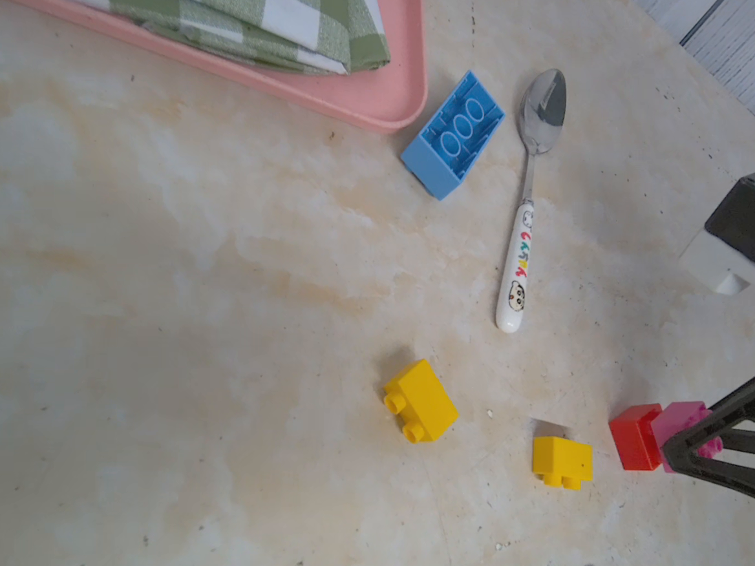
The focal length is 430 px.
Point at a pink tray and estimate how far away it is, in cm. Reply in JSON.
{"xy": [384, 115], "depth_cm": 23.6}
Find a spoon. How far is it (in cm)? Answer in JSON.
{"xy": [523, 236], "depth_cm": 26.5}
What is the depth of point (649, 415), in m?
0.28
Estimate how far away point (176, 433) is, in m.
0.16
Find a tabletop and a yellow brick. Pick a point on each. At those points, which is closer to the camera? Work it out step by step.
Tabletop: pixel (81, 336), depth ≈ 15.3 cm
Yellow brick: pixel (419, 401), depth ≈ 20.1 cm
Comparison: 15.3 < 20.1
Closer: tabletop
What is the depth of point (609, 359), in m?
0.30
